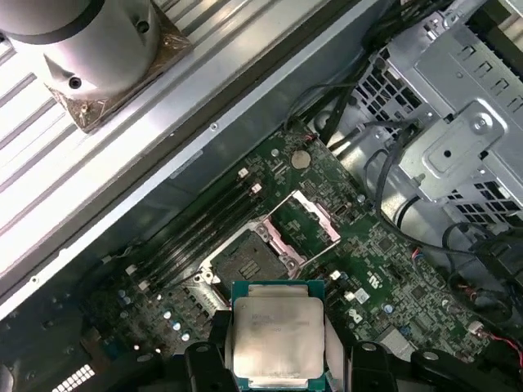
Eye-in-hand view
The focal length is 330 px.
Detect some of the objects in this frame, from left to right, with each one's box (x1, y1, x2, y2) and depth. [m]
- green computer motherboard: [85, 127, 485, 361], 0.331 m
- black cable: [320, 53, 371, 145], 0.349 m
- black cable: [329, 127, 360, 152], 0.351 m
- black cable: [363, 121, 415, 129], 0.323 m
- black cable: [396, 195, 421, 229], 0.335 m
- black cable: [442, 222, 494, 272], 0.318 m
- red wire: [462, 286, 477, 302], 0.320 m

